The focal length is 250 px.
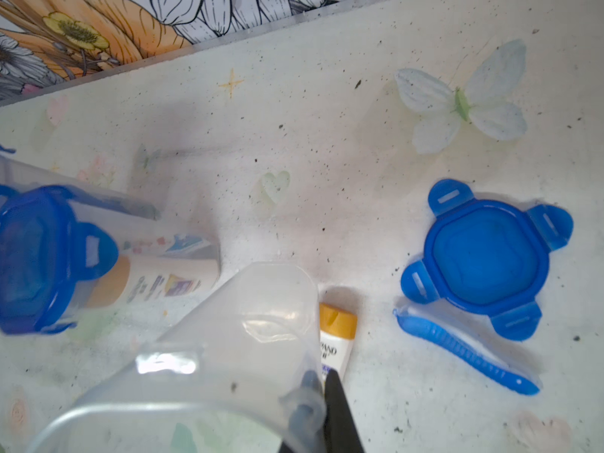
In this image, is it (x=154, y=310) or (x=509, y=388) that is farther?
(x=154, y=310)

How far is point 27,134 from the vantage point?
18.51 inches

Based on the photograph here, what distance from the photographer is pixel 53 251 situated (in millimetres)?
165

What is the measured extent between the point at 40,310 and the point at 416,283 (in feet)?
0.862

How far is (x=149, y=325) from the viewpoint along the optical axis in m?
0.322

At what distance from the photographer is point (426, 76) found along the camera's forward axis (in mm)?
239

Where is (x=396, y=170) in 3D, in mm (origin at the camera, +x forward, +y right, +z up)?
(238, 90, 49)

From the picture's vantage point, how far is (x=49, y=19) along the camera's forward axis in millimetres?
364

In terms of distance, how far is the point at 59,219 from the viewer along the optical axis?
0.167 metres

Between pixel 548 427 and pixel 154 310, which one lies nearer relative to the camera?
pixel 548 427

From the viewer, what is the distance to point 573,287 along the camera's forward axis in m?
0.179

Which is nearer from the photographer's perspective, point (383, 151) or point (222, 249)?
point (383, 151)

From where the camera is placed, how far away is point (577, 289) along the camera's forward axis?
0.583ft

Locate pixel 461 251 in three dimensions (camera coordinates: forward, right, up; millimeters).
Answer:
(204, 135, -20)

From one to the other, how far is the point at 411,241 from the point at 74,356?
0.460 m

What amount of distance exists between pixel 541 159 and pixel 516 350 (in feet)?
0.477

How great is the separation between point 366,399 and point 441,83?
281 millimetres
